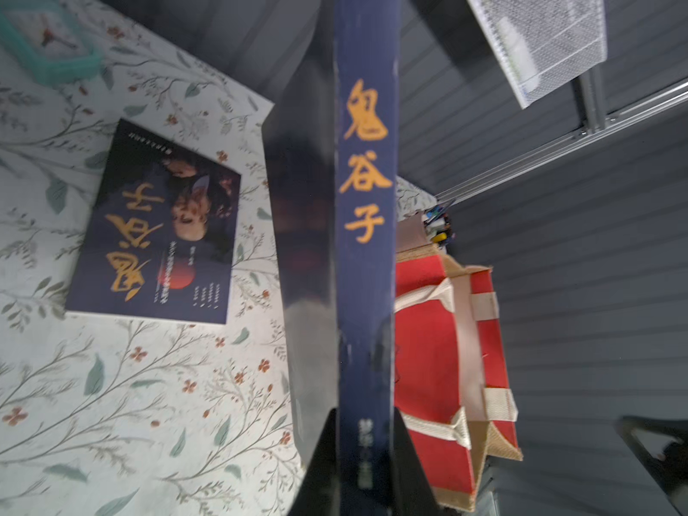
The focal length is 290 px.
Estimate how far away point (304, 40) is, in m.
0.458
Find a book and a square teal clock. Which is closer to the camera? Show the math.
Book: at (153, 265), depth: about 32.6 cm
Square teal clock: at (36, 29), depth: about 28.6 cm
Depths: 28.6 < 32.6
Answer: square teal clock
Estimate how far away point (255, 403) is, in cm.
37.7
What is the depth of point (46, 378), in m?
0.252
